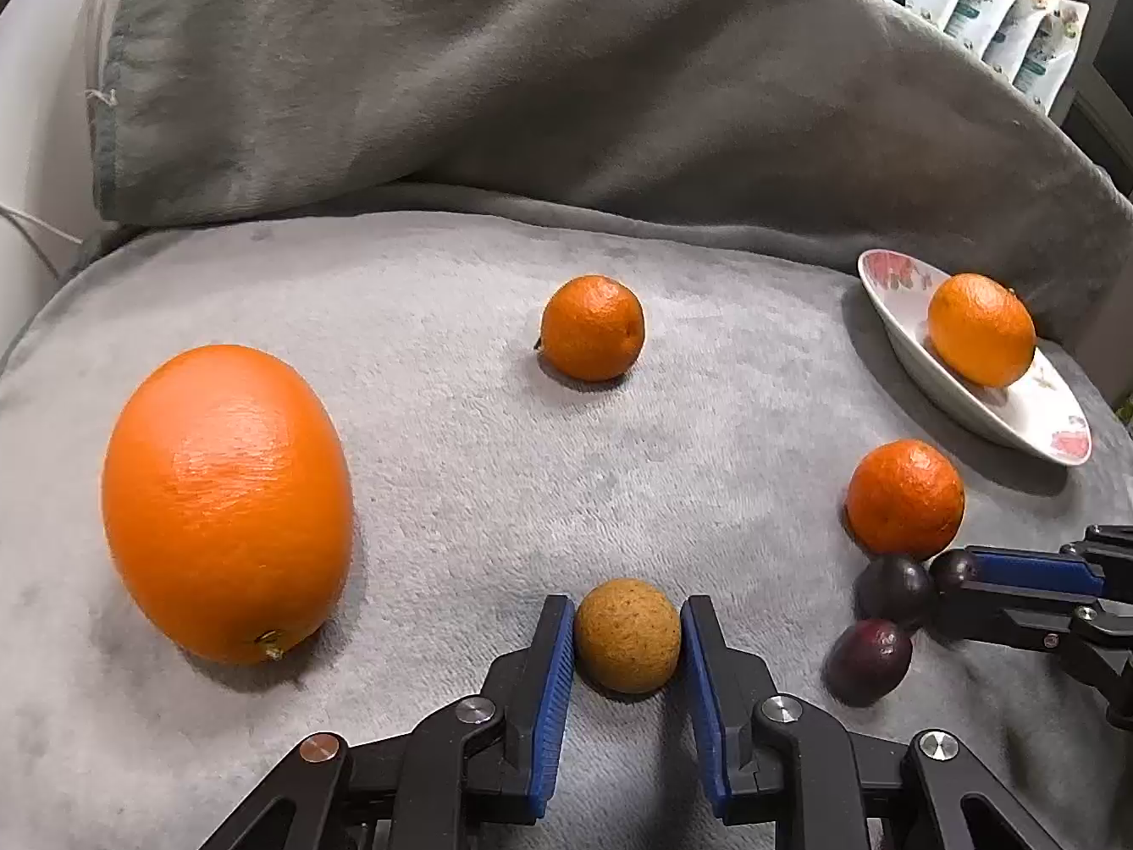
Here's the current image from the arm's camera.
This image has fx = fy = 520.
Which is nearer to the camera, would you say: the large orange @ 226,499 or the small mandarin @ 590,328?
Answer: The large orange
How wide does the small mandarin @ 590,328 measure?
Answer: 0.035 m
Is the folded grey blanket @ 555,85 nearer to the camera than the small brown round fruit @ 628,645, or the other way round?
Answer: The small brown round fruit
